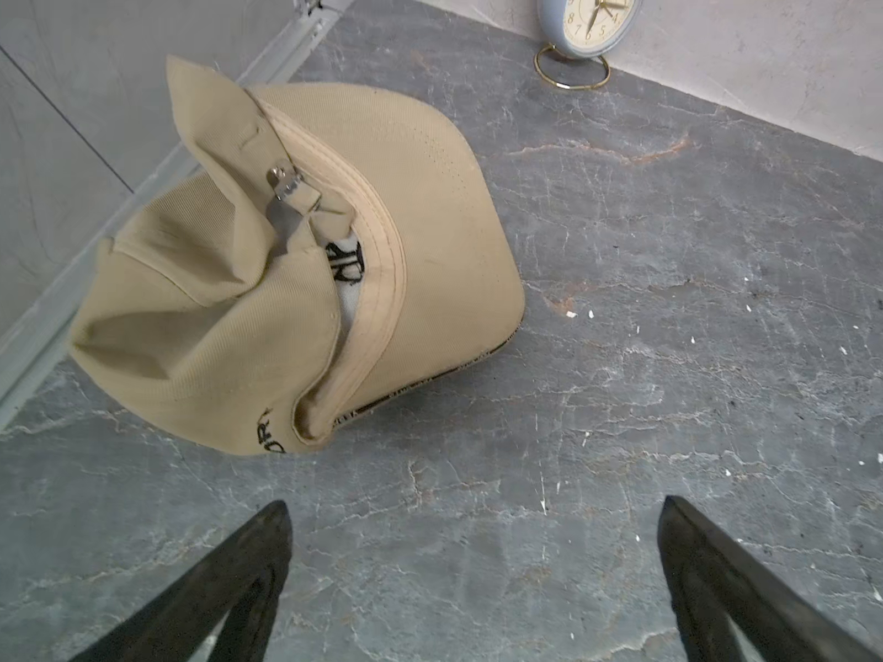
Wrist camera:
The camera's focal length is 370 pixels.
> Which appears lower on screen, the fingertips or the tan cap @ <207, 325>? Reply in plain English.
In the picture, the fingertips appear lower than the tan cap @ <207, 325>.
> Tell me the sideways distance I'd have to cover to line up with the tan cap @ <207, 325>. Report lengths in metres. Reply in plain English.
With respect to the gripper tips, the lateral displacement of the tan cap @ <207, 325> is 0.123 metres to the left.
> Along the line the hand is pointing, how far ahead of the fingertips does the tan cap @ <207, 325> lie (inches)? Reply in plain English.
The approach depth from the fingertips to the tan cap @ <207, 325> is about 3.6 inches.
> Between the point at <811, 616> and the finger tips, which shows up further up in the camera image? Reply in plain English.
The finger tips are further up in the camera image.
